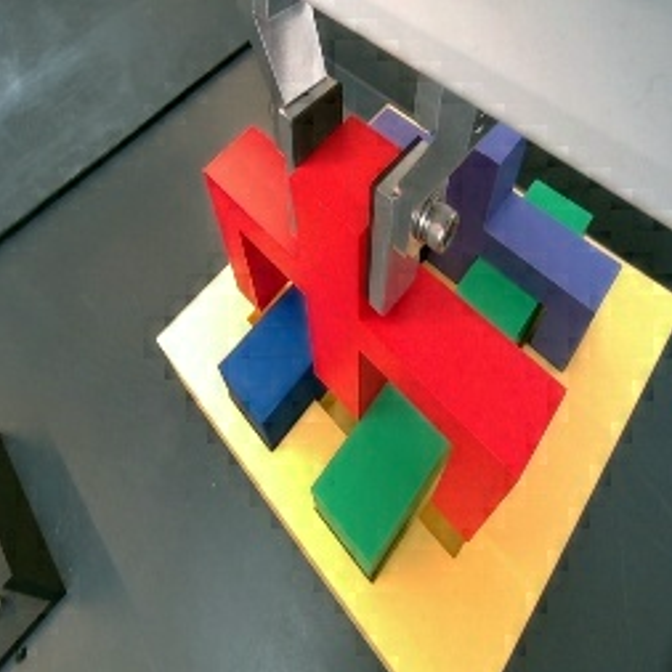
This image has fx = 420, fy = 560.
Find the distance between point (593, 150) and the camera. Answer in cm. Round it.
7
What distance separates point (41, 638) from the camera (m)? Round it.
0.24
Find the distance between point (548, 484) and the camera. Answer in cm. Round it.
21
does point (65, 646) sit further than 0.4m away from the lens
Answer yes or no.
no
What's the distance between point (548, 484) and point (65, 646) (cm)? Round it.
28
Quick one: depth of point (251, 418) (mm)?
215
